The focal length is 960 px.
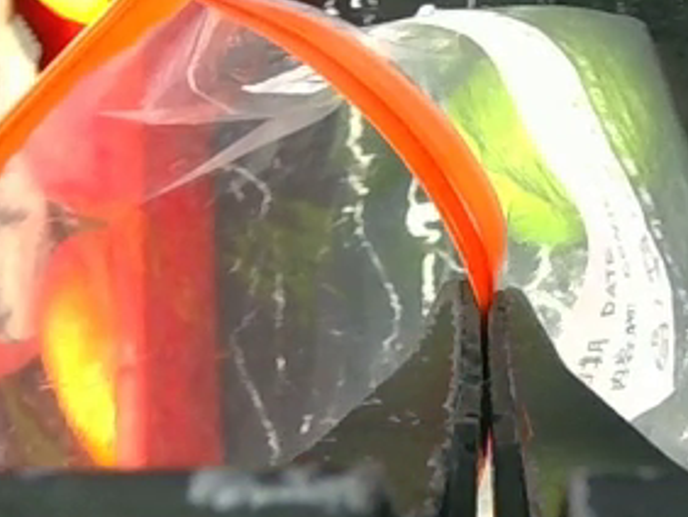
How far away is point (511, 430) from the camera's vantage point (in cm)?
9.0

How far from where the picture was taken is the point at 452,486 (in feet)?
0.257

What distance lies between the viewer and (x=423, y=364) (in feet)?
0.360

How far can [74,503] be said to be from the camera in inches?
1.43

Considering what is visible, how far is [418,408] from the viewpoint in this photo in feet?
0.317

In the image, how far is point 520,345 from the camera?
11.5 centimetres

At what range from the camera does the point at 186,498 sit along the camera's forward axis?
0.119ft

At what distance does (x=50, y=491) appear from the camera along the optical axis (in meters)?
0.037
